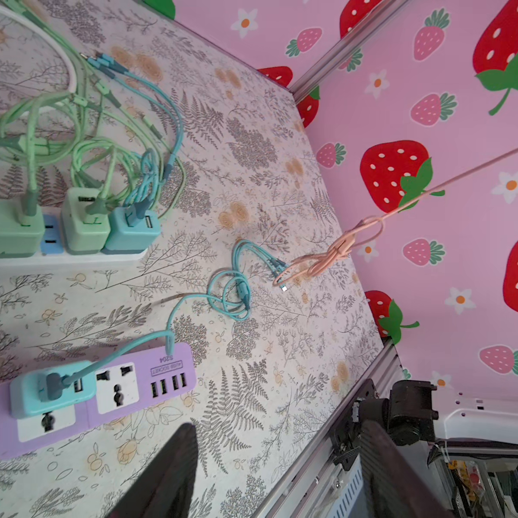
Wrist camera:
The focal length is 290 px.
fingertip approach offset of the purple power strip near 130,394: 5 inches
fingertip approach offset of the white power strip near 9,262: 5 inches
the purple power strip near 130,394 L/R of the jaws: left
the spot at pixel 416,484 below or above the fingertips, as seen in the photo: below
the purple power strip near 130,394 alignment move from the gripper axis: 5 inches to the left and 5 inches down
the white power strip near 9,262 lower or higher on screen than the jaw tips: higher
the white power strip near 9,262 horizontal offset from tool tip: 8 inches to the left
